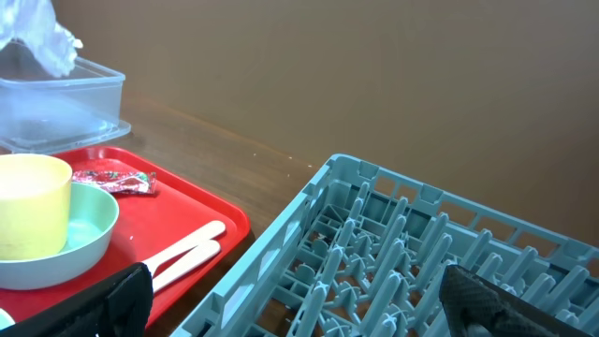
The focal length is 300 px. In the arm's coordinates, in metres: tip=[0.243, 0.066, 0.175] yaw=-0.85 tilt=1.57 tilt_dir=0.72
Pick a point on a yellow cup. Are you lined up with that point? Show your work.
Yellow cup: at (36, 174)
Where the gripper would land if it went straight down: below the image
Gap right in the image ≈ -0.223 m
Gap up in the image ≈ 0.177 m
Image right, in the arm's axes = (cos(yaw), sin(yaw)) = (cos(-0.85), sin(-0.85)) = (0.660, -0.751)
Image up, in the arm's axes = (-sin(yaw), cos(yaw)) = (0.751, 0.660)
Move = gap right × image right + gap up × image up = -0.223 × (0.660, -0.751) + 0.177 × (0.751, 0.660) = (-0.014, 0.284) m
Goal = tip + move = (0.243, 0.066) + (-0.014, 0.284) = (0.229, 0.350) m
Distance to move = √((-0.014)² + 0.284²) = 0.284 m
Lined up (within 0.02 m)? 0.284 ≥ 0.02, so no
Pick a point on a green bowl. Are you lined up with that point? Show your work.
Green bowl: at (38, 272)
Where the gripper would land if it went straight down: below the image
Gap right in the image ≈ -0.177 m
Gap up in the image ≈ 0.113 m
Image right, in the arm's axes = (cos(yaw), sin(yaw)) = (cos(-0.85), sin(-0.85)) = (0.660, -0.751)
Image up, in the arm's axes = (-sin(yaw), cos(yaw)) = (0.751, 0.660)
Move = gap right × image right + gap up × image up = -0.177 × (0.660, -0.751) + 0.113 × (0.751, 0.660) = (-0.032, 0.208) m
Goal = tip + move = (0.243, 0.066) + (-0.032, 0.208) = (0.211, 0.274) m
Distance to move = √((-0.032)² + 0.208²) = 0.210 m
Lined up (within 0.02 m)? 0.210 ≥ 0.02, so no
